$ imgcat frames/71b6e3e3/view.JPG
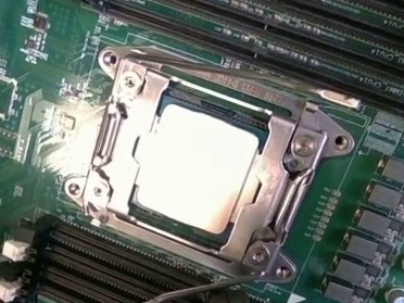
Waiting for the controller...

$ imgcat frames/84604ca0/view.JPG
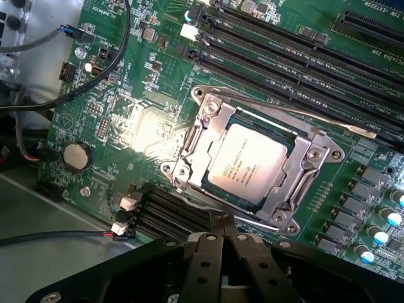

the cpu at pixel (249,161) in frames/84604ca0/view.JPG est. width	3.9 cm
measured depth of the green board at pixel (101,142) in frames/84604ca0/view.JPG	18.1 cm
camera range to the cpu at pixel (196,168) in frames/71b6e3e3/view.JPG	16.3 cm
